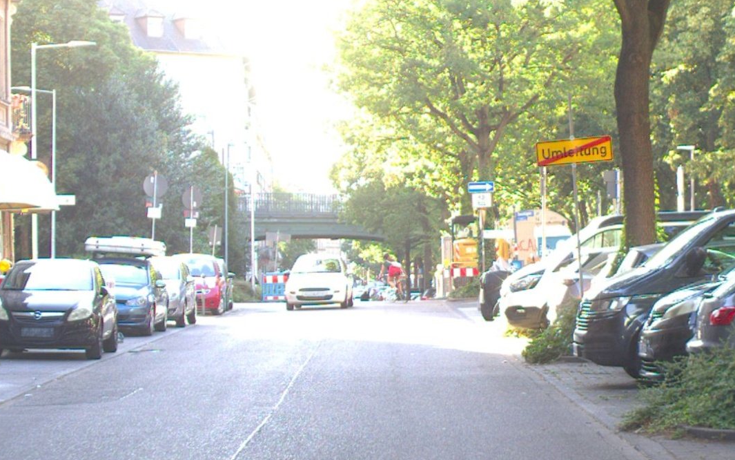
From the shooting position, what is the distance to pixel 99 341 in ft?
114

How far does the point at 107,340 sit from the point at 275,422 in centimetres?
1430

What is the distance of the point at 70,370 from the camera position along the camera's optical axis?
31.4m

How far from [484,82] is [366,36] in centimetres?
540

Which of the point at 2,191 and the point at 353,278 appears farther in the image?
the point at 353,278

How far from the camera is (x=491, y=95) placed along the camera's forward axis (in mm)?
71569

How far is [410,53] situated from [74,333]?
126 feet

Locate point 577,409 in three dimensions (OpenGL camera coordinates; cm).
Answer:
(204, -173, -2280)

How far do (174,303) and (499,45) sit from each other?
34.0m

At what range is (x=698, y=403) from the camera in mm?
19144

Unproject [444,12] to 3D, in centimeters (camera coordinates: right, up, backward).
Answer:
(228, 637, -6997)

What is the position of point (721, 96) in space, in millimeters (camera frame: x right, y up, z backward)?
(11939, 4482, -79566)

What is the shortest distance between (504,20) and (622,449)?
50.4 metres

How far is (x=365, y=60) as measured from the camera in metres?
70.6

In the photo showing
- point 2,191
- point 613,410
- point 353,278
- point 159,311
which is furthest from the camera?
point 353,278

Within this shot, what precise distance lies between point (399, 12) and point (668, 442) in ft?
172

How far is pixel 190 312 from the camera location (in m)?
49.9

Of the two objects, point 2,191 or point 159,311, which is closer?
point 159,311

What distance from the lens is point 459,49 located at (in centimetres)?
6809

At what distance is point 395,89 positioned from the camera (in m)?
71.9

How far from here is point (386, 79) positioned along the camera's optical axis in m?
71.8

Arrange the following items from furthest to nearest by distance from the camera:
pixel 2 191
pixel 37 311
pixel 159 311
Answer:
pixel 2 191 > pixel 159 311 > pixel 37 311
